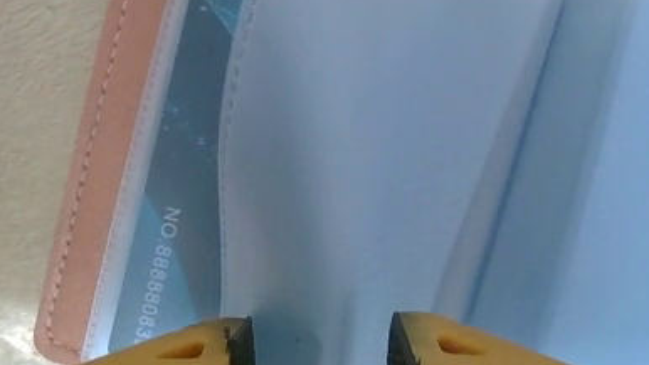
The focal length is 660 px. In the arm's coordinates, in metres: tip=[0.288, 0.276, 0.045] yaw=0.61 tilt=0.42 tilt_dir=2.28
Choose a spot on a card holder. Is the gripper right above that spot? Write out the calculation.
Card holder: at (105, 128)
Where the gripper would land: (326, 326)
Error right in the image: about -0.043 m
Error up in the image: about 0.029 m
Image right, in the arm's axes = (cos(yaw), sin(yaw)) = (cos(0.61), sin(0.61)) = (0.820, 0.573)
Image up, in the arm's axes = (-sin(yaw), cos(yaw)) = (-0.573, 0.820)
Move = error right * image right + error up * image up = -0.043 * (0.820, 0.573) + 0.029 * (-0.573, 0.820) = (-0.052, -0.001) m
New position = tip + move = (0.288, 0.276) + (-0.052, -0.001) = (0.236, 0.275) m
Distance to move = sqrt((-0.052)^2 + (-0.001)^2) = 0.052 m
Lined up (within 0.02 m)? 0.052 >= 0.02, so no
